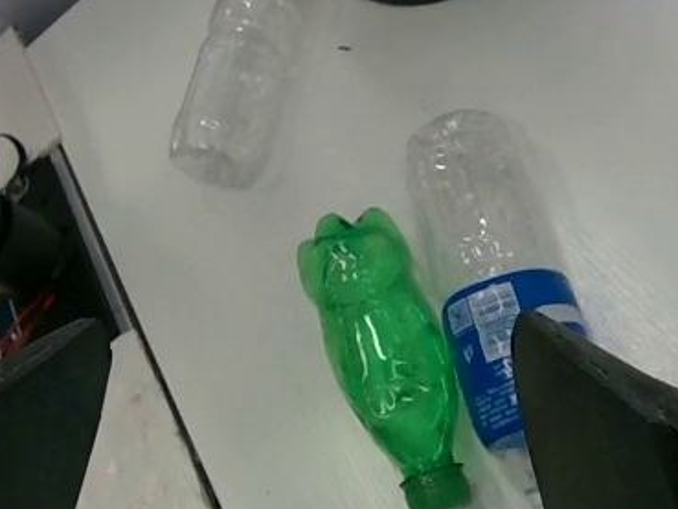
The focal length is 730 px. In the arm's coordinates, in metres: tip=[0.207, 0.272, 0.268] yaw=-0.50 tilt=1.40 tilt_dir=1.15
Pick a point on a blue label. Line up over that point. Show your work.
Blue label: at (480, 315)
Spot straight below the gripper: (537, 502)
Error right in the picture ≈ -0.003 m
Error up in the picture ≈ 0.072 m
Picture right, in the arm's axes = (cos(yaw), sin(yaw)) = (cos(-0.50), sin(-0.50)) = (0.878, -0.479)
Picture up, in the arm's axes = (-sin(yaw), cos(yaw)) = (0.479, 0.878)
Move = error right × picture right + error up × picture up = -0.003 × (0.878, -0.479) + 0.072 × (0.479, 0.878) = (0.032, 0.065) m
New position = tip + move = (0.207, 0.272) + (0.032, 0.065) = (0.239, 0.337) m
Length of the move = √(0.032² + 0.065²) = 0.072 m
Lined up before moving (within 0.02 m)? 0.072 ≥ 0.02, so no
